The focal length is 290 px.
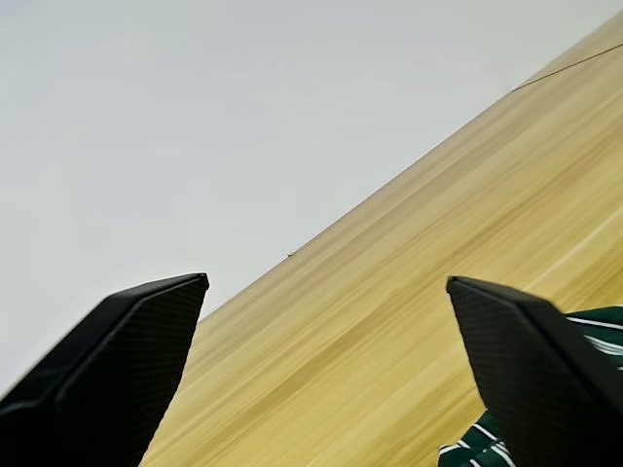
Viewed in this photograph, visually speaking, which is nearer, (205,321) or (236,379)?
(236,379)

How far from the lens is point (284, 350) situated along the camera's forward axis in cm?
42.5

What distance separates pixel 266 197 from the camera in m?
0.805

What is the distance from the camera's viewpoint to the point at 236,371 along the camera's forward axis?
45.4 cm

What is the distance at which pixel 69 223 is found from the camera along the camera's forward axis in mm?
712

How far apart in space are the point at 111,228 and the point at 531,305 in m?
0.875

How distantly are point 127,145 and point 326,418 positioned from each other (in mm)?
753

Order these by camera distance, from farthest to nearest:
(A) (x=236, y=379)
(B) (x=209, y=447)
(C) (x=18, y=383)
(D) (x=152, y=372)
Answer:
(A) (x=236, y=379) > (B) (x=209, y=447) > (D) (x=152, y=372) > (C) (x=18, y=383)

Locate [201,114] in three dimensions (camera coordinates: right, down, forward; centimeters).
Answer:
(-28.2, -34.1, 72.7)

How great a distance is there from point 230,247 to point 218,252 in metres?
0.034

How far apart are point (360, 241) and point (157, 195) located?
526mm

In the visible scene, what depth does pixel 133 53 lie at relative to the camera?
2.191ft

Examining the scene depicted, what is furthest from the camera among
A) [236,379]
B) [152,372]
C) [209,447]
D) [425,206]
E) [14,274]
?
[14,274]

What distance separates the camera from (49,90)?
64.6 centimetres

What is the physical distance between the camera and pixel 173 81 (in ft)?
2.293

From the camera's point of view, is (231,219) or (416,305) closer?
(416,305)

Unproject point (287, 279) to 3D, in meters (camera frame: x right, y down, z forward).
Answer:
(-0.063, 0.061, 0.659)

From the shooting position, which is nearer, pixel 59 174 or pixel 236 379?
pixel 236 379

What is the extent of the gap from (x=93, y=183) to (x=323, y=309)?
650mm

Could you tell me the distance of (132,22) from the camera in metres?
0.654

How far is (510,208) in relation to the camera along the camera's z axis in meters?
0.394

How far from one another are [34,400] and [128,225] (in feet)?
2.709

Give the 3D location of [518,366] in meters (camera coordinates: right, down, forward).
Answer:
(0.043, 0.024, 0.062)
